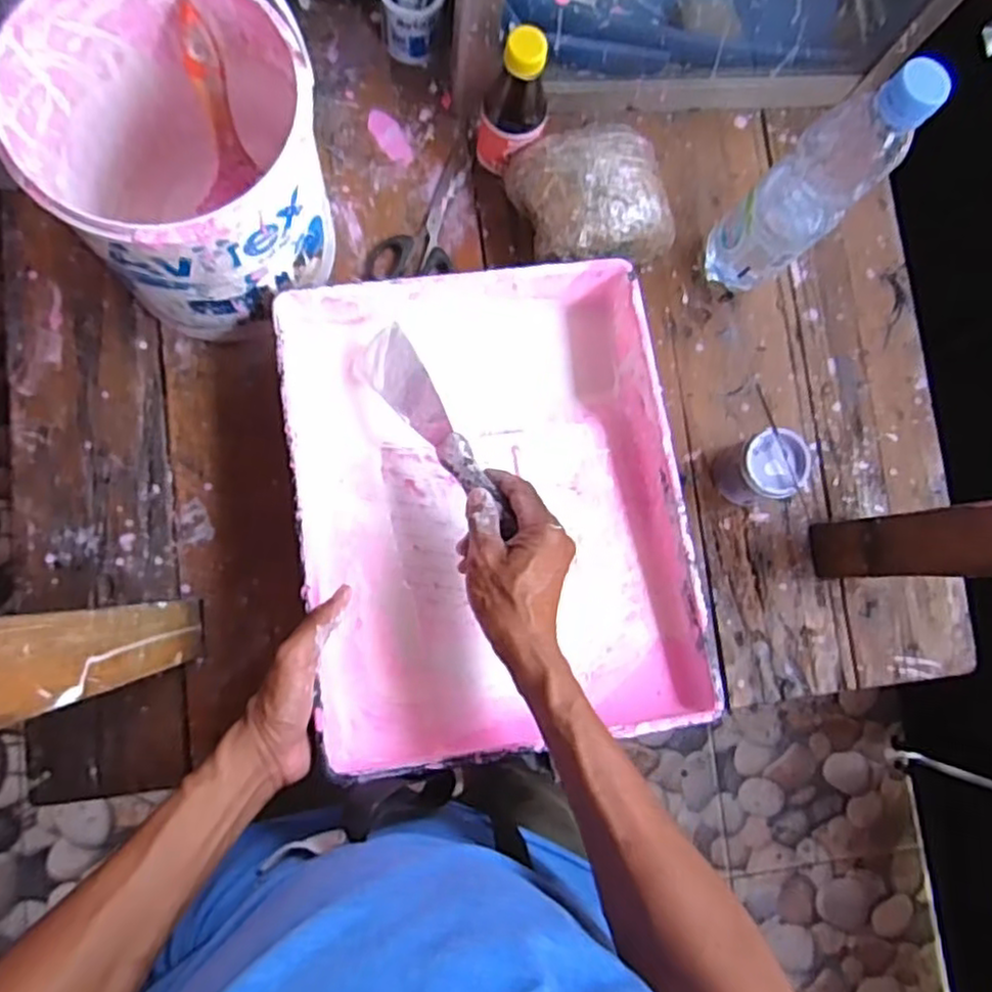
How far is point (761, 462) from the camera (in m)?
0.58
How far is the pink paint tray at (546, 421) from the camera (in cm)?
54.8
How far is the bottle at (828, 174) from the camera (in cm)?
54.0
